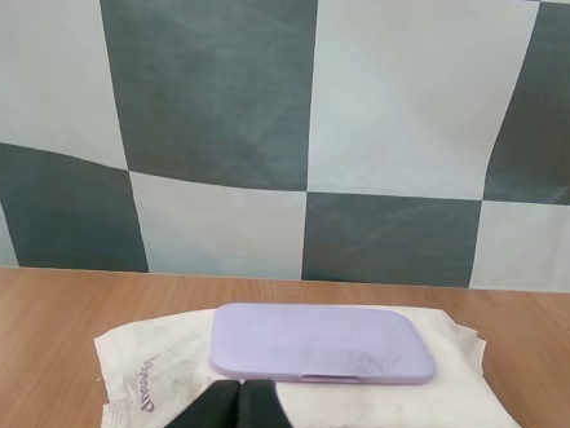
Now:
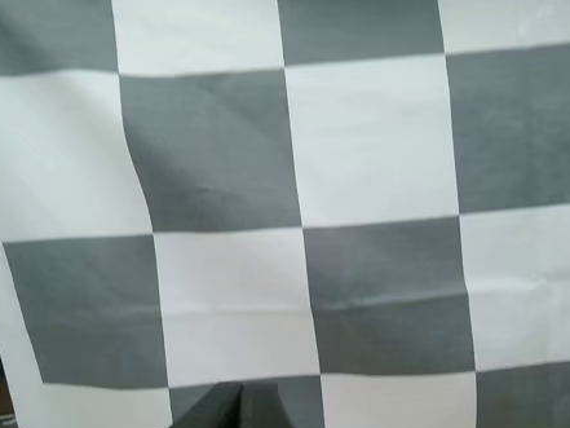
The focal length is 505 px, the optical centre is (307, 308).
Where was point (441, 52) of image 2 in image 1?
out of view
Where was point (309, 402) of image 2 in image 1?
[298, 20]
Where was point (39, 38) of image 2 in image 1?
out of view
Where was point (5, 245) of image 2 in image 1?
out of view
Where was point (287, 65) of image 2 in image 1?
out of view
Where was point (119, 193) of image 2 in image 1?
out of view
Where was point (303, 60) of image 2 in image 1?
out of view
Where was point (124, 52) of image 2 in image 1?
out of view
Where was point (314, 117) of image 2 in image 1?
out of view
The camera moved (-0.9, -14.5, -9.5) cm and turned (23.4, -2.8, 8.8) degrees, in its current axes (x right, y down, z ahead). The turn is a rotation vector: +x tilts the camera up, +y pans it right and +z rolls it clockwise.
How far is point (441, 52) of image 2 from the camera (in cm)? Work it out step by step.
Match in image 1: out of view, so can't triangulate
Estimated depth ≈ 47.4 cm
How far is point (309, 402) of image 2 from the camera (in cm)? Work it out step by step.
Match in image 1: (298, 20)
Lens distortion: small
With the camera's turn undone = (298, 20) rotated by (-23.4, 2.8, -8.8) degrees = (299, 254)
Disparity in y = 254 − 402 = -148 px
Pixels from centre = 254 − 308 = -54 px
Depth = (focal length × move down − pixels from centre × move ahead) / disparity = (505 × (-14.5) − (-54) × (-9.5)) / (-148) = (-7322.5 − 513) / (-148) = -7835.5 / (-148) = 52.9 cm
